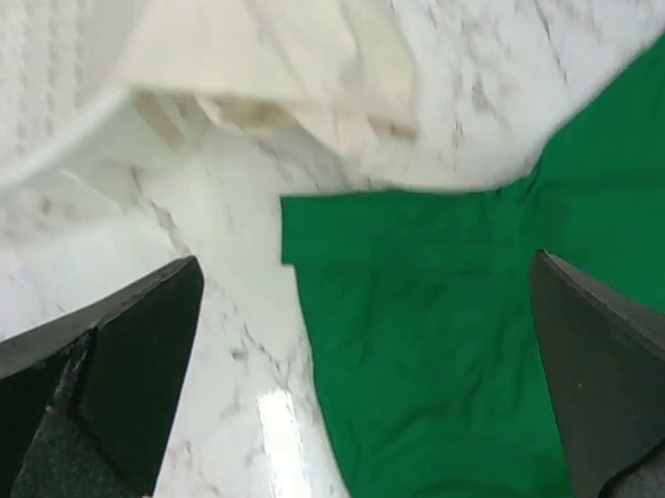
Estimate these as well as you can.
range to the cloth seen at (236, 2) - 30.6 cm
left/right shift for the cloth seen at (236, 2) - 6.9 cm to the left
